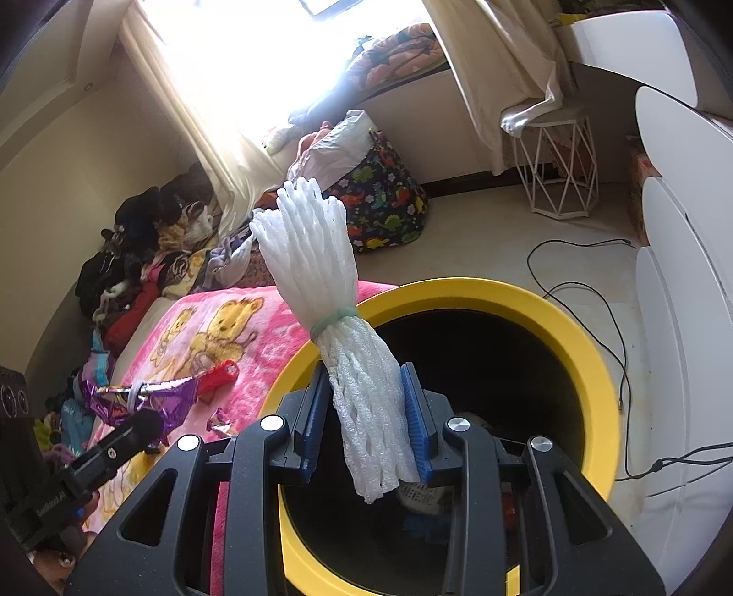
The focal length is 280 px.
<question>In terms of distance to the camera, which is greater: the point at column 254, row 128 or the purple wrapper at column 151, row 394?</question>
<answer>The point at column 254, row 128</answer>
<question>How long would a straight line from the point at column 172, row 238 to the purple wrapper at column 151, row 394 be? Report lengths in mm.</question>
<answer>1802 mm</answer>
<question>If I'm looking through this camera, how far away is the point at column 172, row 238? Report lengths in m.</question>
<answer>1.472 m</answer>
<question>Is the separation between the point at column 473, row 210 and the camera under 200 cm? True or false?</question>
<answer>True</answer>
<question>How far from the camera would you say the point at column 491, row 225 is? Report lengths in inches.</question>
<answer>42.7 in</answer>
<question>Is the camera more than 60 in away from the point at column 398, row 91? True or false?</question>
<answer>False</answer>
